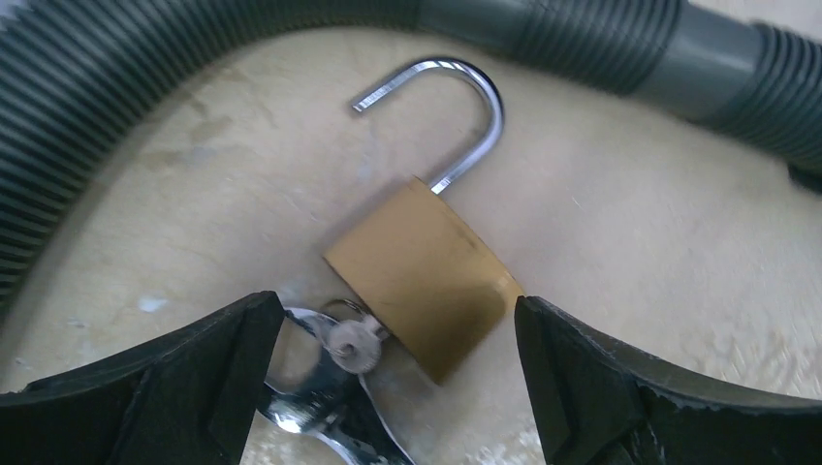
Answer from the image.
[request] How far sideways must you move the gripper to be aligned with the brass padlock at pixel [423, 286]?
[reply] 1.0 cm to the right
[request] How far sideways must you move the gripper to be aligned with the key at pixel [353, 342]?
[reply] 1.7 cm to the left
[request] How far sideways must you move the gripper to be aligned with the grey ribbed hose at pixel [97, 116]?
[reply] 10.5 cm to the left
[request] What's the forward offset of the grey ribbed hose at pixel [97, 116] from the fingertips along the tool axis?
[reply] 4.7 cm
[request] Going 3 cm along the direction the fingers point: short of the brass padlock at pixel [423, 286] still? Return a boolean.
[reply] False
